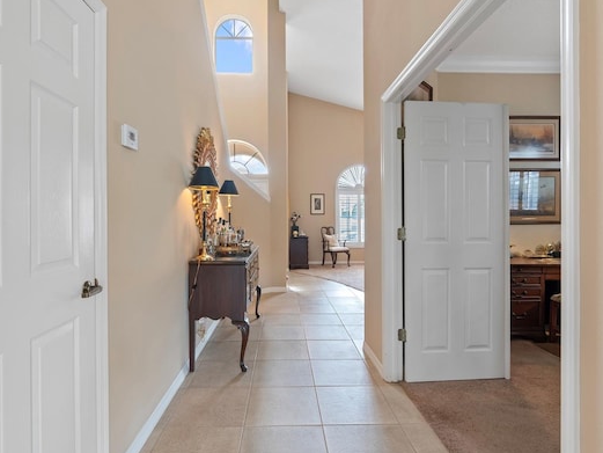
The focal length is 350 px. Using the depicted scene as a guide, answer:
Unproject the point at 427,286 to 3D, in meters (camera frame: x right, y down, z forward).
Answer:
(0.92, 0.44, 2.59)

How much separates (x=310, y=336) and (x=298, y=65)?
21.9 ft

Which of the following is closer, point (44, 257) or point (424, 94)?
point (44, 257)

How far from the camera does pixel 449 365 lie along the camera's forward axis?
262 cm

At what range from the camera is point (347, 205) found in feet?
32.2

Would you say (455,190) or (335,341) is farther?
(335,341)

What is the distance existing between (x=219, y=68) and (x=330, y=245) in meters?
4.93

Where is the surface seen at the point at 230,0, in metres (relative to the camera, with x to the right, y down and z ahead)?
(-1.36, -4.32, 6.64)

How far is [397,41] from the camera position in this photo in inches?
92.6

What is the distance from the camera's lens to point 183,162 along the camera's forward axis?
2660 mm

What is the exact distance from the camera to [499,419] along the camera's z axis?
7.02ft

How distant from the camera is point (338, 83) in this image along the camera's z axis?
8525 mm

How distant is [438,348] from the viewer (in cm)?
261

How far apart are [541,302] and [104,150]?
3.89 meters

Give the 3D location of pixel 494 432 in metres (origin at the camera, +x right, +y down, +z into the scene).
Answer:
(1.09, 1.16, 2.02)

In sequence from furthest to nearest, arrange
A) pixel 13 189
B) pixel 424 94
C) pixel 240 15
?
pixel 240 15
pixel 424 94
pixel 13 189

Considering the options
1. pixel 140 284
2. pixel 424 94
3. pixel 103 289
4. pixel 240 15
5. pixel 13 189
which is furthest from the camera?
pixel 240 15

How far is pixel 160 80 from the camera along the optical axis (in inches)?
85.9

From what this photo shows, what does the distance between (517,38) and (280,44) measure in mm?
4331

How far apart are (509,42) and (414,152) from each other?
1.59m

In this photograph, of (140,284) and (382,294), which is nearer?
(140,284)

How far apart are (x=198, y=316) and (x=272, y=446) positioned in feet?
4.02

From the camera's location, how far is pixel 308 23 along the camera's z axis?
21.6ft
